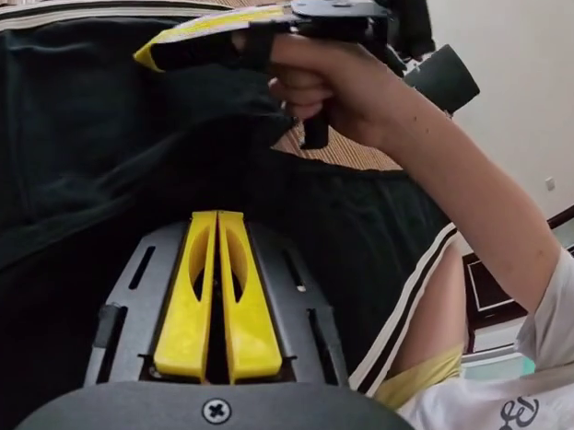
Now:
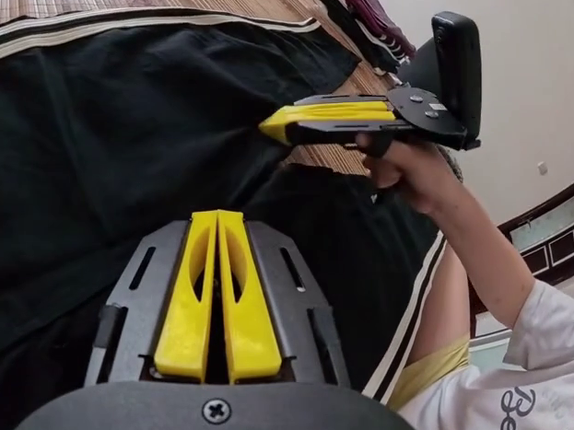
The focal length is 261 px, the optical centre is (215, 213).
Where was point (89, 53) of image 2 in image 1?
[61, 29]
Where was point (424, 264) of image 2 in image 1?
[417, 267]
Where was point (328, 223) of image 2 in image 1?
[299, 209]
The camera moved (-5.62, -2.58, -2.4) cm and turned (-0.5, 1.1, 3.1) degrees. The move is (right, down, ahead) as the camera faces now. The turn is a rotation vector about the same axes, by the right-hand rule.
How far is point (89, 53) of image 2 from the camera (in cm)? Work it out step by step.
Match in image 1: (61, 29)
Lens distortion: too large to triangulate
Estimated depth ≈ 26.3 cm
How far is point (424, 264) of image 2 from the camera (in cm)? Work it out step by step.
Match in image 1: (417, 267)
Lens distortion: too large to triangulate
Estimated depth ≈ 48.4 cm
